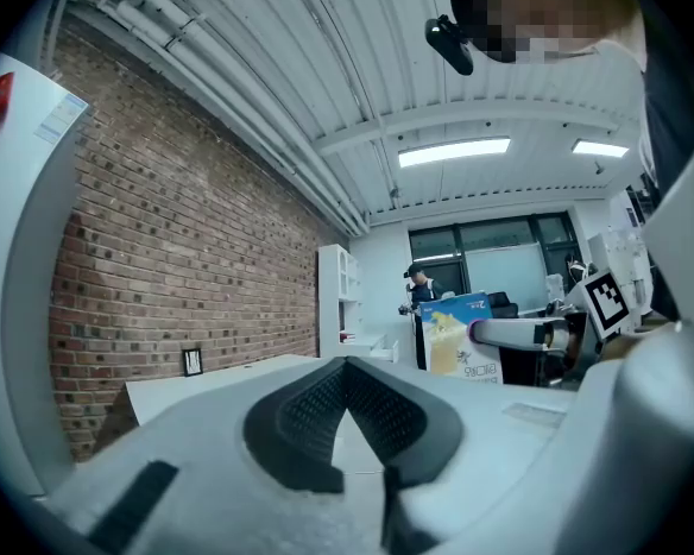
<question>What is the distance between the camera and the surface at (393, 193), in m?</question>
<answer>About 2.07 m.</answer>
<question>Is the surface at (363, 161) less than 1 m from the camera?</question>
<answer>No.</answer>
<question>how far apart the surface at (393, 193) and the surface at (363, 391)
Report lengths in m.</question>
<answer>About 2.34 m.</answer>
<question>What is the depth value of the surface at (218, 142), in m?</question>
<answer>About 0.98 m.</answer>
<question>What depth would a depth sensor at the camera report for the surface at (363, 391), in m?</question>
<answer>About 0.09 m.</answer>
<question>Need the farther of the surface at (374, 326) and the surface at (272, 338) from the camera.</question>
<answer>The surface at (374, 326).</answer>
